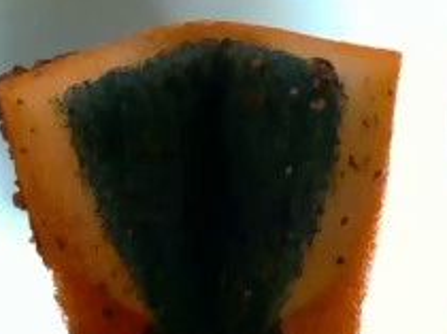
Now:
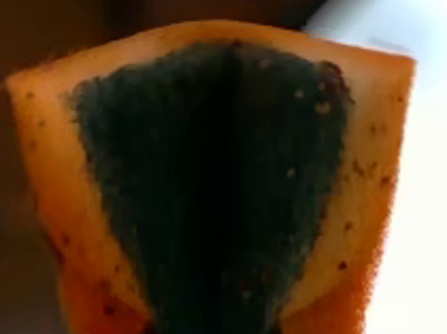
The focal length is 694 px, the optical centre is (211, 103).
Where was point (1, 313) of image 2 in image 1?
out of view
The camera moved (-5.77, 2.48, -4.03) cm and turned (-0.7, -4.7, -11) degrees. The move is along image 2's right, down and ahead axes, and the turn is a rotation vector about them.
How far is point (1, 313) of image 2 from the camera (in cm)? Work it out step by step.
Match in image 1: out of view, so can't triangulate
Estimated depth ≈ 23.2 cm
